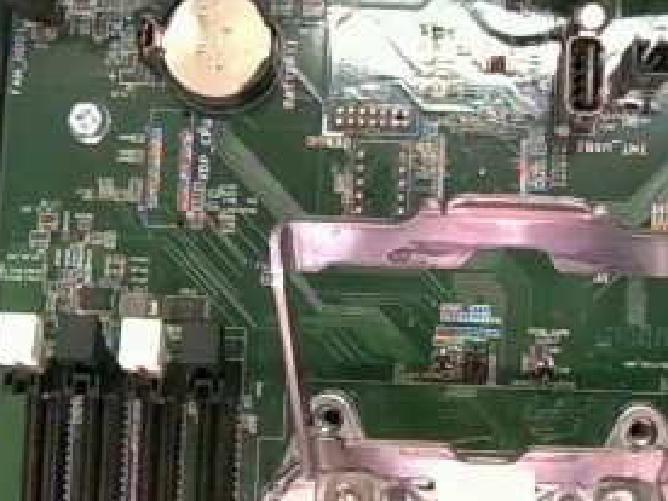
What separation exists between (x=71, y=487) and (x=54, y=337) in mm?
28

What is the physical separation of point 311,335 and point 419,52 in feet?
0.182

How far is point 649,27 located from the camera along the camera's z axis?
0.567 feet

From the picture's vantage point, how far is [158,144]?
180mm

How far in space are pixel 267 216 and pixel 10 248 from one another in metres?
0.047

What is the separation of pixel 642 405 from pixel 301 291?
0.211ft

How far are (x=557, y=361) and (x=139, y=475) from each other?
0.077 meters

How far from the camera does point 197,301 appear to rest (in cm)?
17.7

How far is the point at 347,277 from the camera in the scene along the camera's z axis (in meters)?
0.174

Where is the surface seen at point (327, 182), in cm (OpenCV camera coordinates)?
(-0.1, -1.2, 17.6)

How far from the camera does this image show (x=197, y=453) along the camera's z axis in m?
0.172

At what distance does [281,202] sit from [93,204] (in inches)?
1.36

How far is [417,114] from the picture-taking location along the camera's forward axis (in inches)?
6.93

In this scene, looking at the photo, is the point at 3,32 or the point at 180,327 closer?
the point at 180,327

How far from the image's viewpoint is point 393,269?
17.3 centimetres

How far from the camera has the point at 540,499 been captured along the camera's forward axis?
0.523 ft

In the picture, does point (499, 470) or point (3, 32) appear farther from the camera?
point (3, 32)

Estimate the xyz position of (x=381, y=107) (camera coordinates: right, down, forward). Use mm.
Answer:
(9, -26, 177)

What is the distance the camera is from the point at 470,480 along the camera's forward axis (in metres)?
0.162

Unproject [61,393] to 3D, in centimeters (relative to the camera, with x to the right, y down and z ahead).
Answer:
(-4.7, 2.5, 17.1)
